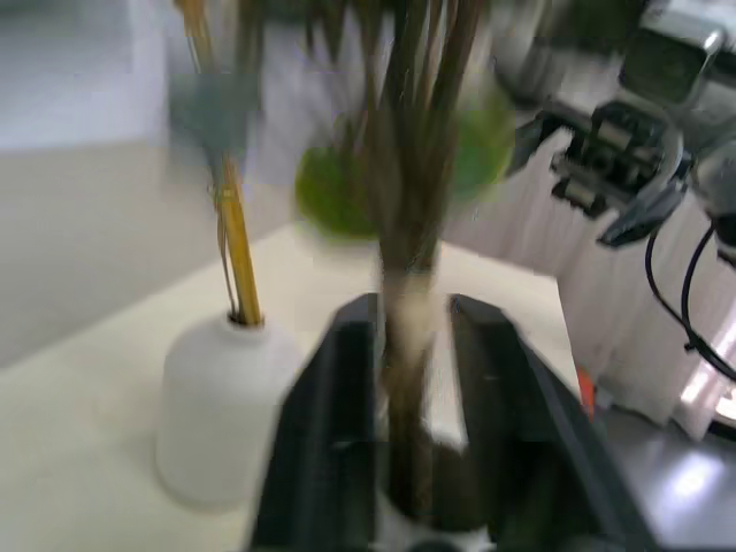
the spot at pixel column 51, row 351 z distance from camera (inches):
12
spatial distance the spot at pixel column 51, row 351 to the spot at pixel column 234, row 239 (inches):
7
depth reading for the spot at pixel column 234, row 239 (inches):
8
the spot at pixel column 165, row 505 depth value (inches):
9
